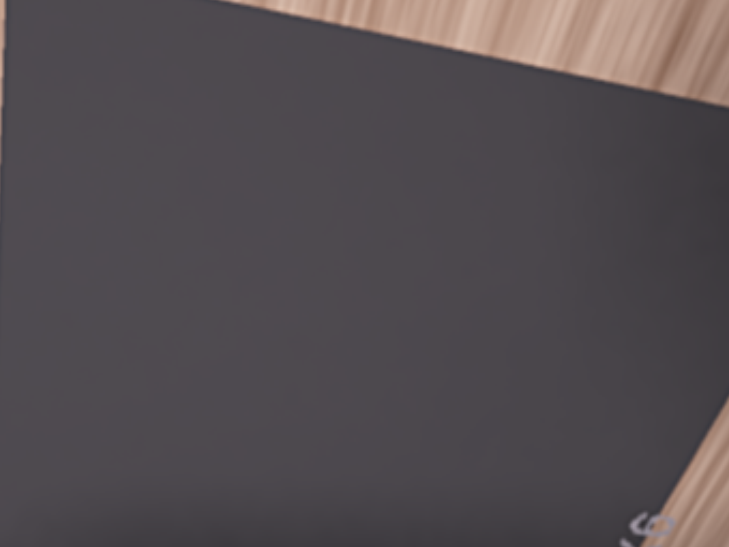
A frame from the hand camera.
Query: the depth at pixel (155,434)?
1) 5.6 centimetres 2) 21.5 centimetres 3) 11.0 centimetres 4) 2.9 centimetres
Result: 3) 11.0 centimetres
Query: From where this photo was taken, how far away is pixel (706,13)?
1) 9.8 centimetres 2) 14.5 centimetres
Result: 1) 9.8 centimetres
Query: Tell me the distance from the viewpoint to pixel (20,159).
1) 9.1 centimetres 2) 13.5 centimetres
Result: 1) 9.1 centimetres
